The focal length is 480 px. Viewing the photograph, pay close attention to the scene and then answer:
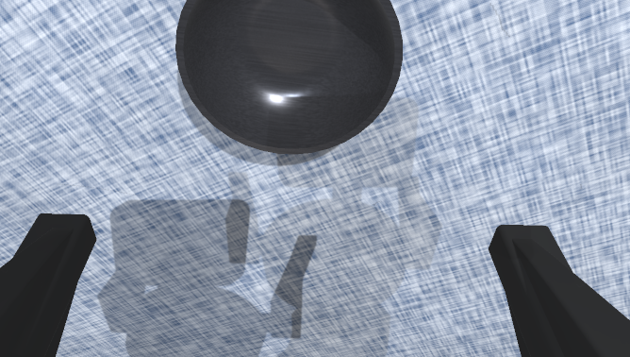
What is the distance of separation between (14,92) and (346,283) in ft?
0.712

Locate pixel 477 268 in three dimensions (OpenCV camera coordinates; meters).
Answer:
(0.100, 0.055, 0.302)

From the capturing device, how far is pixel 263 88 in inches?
8.56

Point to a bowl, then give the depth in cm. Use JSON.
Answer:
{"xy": [289, 48], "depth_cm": 20.8}

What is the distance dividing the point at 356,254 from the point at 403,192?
0.055 m

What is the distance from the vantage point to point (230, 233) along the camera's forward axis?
0.286 m

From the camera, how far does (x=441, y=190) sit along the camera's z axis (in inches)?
10.35

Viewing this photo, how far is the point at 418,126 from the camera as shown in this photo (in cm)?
23.7

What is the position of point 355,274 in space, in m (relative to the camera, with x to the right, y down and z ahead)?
(0.025, 0.060, 0.307)

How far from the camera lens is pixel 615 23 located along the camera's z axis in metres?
0.205

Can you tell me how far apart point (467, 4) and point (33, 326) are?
0.191 meters

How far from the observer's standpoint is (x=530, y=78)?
0.221 m

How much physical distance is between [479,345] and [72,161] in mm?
297

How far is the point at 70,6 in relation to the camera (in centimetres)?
20.0

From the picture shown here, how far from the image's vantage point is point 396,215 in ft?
0.902
